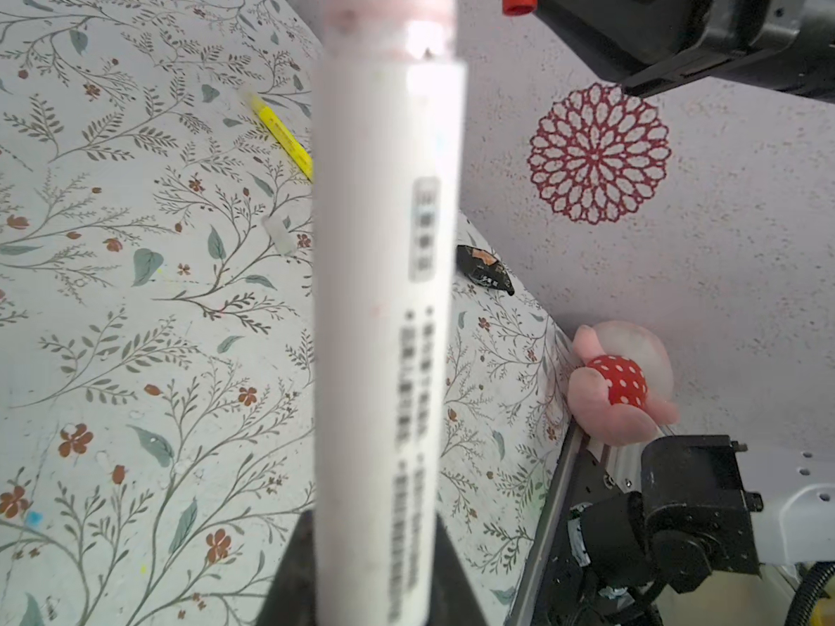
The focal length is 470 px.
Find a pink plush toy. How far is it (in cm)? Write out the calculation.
Location: (621, 384)
Edge pixels: (610, 321), (628, 443)
Span in pixels = sqrt((628 - 610)^2 + (443 - 321)^2) = 123 px
Real span: about 14.9 cm
Distance from the camera = focal length * real span / span in pixels = 470 * 14.9 / 123 = 56.9 cm
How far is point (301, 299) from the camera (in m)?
0.410
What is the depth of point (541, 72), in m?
0.626
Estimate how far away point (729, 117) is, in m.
0.537
